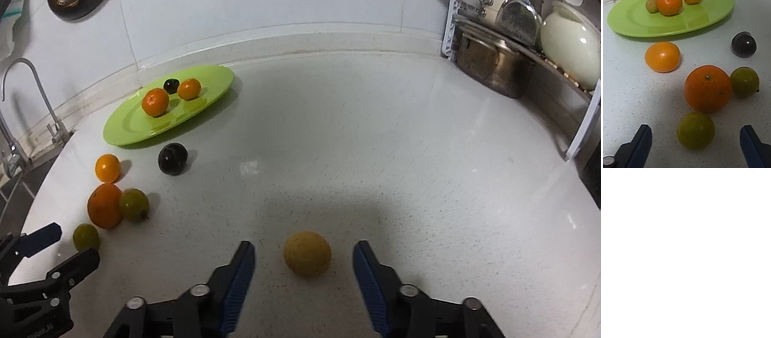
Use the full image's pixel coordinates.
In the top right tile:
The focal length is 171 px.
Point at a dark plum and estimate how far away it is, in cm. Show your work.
Location: (743, 44)
Endpoints: (736, 34), (750, 56)
Apparent size = sqrt((750 - 736)^2 + (56 - 34)^2) = 26 px
Physical size: about 2.9 cm
Depth = focal length * physical size / apparent size = 171 * 2.9 / 26 = 19.1 cm
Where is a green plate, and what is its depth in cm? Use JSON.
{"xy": [631, 23], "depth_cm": 23.5}
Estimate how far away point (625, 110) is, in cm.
15.4
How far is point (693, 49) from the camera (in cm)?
20.4
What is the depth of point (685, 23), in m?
0.23
